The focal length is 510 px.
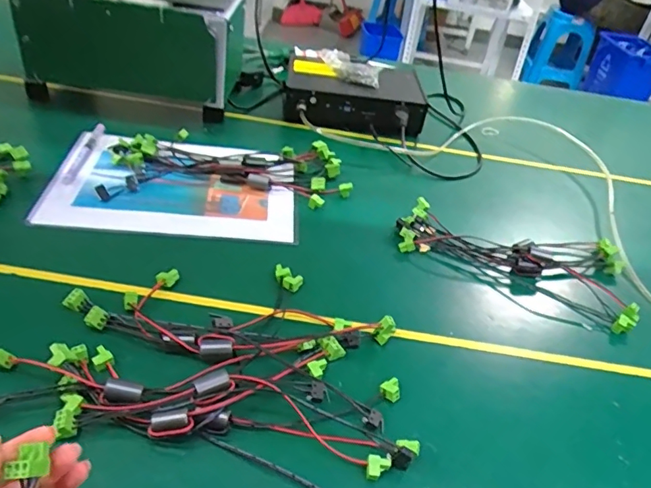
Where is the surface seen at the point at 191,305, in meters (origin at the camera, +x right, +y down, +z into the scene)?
(-0.136, 0.062, 0.521)

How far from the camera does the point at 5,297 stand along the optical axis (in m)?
0.507

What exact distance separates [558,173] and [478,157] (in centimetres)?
13.4

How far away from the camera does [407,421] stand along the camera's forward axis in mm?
448

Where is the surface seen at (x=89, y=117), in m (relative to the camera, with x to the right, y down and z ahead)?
(-0.388, -0.209, 0.847)

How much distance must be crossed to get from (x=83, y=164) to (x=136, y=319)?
1.162ft

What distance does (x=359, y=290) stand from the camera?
0.585 meters

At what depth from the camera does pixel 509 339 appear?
0.567m

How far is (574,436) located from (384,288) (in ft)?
0.777

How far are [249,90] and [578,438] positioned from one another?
0.828 metres

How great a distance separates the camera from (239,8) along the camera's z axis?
86.2cm

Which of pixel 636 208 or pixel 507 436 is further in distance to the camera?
pixel 636 208

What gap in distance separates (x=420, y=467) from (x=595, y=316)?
0.315 metres

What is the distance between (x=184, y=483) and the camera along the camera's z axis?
38.0 centimetres

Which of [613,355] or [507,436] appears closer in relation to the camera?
[507,436]

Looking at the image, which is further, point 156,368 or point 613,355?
point 613,355

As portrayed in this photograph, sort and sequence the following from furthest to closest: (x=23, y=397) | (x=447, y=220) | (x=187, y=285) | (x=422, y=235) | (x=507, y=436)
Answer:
(x=447, y=220), (x=422, y=235), (x=187, y=285), (x=507, y=436), (x=23, y=397)

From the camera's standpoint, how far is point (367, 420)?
432 mm

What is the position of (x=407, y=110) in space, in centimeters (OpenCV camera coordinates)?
(14.6, -23.8, 91.7)

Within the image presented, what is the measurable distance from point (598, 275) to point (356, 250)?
0.322m

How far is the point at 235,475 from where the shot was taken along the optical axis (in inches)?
15.22

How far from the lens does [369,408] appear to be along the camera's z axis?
44.6 centimetres

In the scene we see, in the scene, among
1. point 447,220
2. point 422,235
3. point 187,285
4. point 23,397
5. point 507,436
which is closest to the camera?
point 23,397
